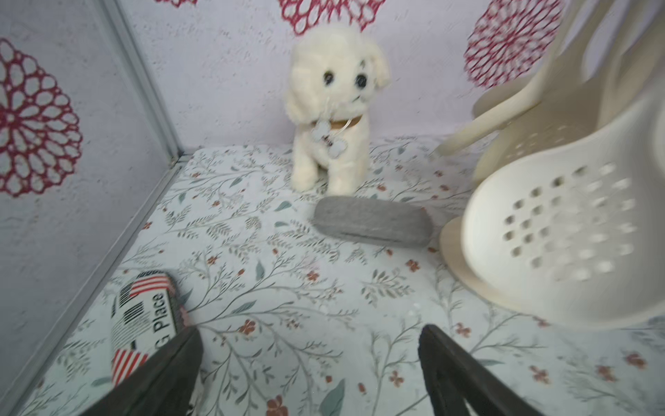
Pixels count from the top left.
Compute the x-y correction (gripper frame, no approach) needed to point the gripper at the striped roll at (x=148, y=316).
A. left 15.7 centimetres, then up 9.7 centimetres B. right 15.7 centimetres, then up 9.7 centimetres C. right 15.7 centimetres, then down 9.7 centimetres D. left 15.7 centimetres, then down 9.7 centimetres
D
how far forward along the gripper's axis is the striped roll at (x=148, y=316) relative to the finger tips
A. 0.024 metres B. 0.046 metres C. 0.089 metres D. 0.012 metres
C
